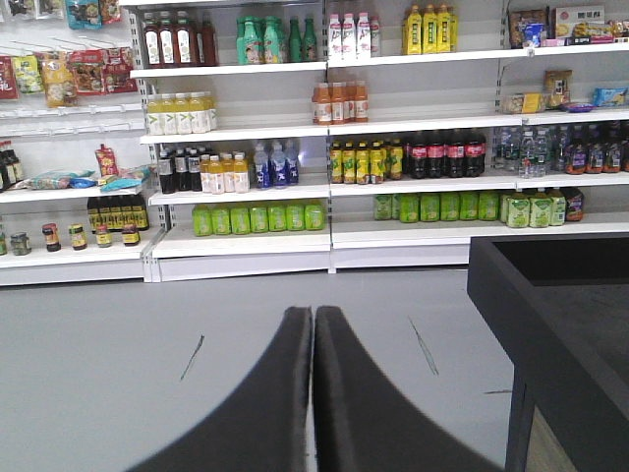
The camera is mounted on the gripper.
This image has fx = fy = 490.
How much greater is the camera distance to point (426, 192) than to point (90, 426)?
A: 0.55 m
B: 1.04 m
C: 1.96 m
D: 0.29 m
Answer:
B
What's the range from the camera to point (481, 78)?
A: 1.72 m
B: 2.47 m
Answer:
B
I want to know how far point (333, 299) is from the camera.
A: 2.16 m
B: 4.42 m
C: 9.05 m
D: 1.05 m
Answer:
A
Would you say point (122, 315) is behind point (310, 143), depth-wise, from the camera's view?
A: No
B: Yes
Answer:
A
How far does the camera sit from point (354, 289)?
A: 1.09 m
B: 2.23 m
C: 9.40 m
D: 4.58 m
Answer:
B
